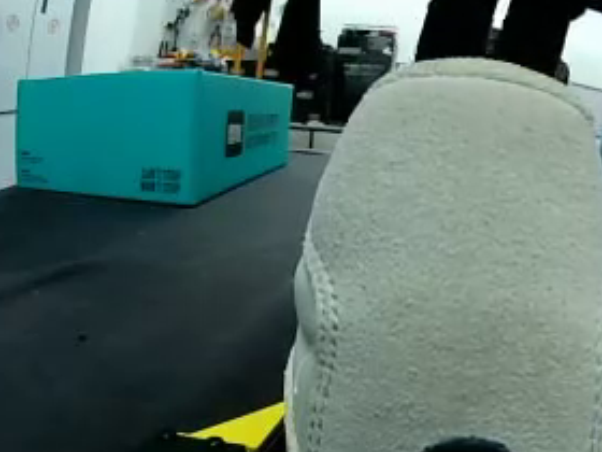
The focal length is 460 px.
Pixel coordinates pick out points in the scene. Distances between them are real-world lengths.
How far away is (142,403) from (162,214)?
0.968 feet

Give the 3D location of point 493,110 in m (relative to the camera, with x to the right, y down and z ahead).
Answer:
(0.033, -0.021, 0.073)

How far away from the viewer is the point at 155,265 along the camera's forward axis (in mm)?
312

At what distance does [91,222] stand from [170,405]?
0.286 metres

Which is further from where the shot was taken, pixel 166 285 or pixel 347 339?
pixel 166 285

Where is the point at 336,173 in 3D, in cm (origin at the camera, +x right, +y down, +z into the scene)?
(0.6, -1.0, 8.4)

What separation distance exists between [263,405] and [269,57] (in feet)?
8.488

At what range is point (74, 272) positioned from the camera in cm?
29.0

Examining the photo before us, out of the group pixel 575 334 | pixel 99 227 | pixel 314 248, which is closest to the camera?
pixel 575 334

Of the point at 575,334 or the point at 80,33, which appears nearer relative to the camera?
the point at 575,334

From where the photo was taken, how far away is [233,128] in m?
0.552

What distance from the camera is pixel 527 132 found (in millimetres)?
71

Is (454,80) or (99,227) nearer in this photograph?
(454,80)

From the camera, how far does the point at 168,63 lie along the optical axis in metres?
3.391

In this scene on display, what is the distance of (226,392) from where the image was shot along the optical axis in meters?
0.179

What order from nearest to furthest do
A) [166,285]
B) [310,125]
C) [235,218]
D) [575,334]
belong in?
[575,334] < [166,285] < [235,218] < [310,125]

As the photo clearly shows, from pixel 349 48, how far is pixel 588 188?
9.294 ft

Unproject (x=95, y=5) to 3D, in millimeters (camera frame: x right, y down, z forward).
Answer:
(-1690, -1596, 2924)

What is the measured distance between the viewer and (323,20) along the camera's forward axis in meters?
3.039

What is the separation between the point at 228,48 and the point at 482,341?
11.560ft

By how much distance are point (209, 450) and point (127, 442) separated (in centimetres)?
8.9

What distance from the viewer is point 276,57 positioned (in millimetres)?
2404

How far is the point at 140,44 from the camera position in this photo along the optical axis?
3479 mm
